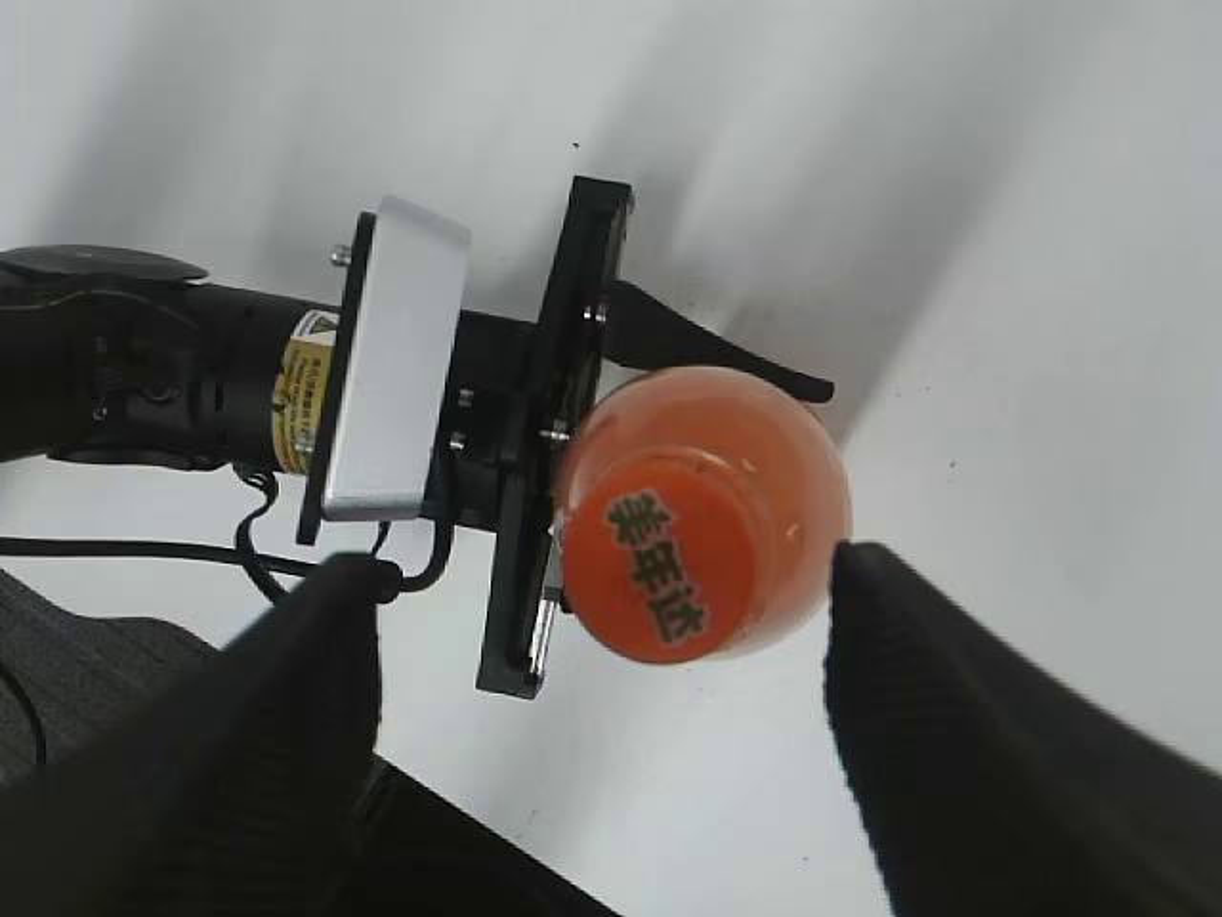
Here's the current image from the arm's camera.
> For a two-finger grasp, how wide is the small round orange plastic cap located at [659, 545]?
around 0.028 m
